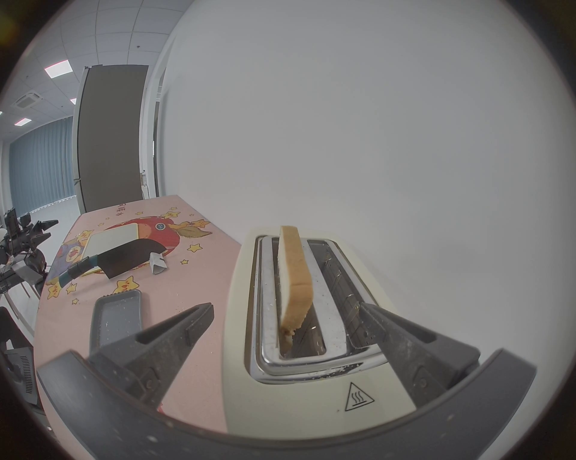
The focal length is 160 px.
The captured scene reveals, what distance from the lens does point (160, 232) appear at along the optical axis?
0.42m

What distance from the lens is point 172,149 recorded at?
2.386 ft

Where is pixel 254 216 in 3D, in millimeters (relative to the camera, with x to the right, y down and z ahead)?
(-78, -30, 362)

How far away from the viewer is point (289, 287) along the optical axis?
7.5cm

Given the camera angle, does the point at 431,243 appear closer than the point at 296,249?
No

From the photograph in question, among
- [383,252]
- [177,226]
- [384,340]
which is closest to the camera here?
[384,340]

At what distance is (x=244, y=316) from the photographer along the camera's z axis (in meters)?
0.08

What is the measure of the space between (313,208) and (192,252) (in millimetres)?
329

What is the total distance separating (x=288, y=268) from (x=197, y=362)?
211mm

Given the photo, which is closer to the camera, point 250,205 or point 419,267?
point 419,267

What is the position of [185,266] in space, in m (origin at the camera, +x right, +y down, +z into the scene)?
(-0.237, 0.086, 0.316)

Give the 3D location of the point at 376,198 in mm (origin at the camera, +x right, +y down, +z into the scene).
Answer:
(120, -43, 192)

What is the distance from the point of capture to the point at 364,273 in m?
0.14

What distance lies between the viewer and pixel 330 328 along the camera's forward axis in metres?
0.08

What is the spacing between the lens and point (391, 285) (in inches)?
8.05

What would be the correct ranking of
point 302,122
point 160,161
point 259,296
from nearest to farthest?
point 259,296
point 302,122
point 160,161

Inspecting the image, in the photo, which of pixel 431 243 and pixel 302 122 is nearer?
pixel 431 243

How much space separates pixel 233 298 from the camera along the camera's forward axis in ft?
0.31

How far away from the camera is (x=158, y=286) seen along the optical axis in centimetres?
24.8

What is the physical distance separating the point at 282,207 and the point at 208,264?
8.68 inches

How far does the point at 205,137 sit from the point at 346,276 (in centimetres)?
57.9

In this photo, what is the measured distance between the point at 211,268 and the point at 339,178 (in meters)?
0.32

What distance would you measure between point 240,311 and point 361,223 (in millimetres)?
194
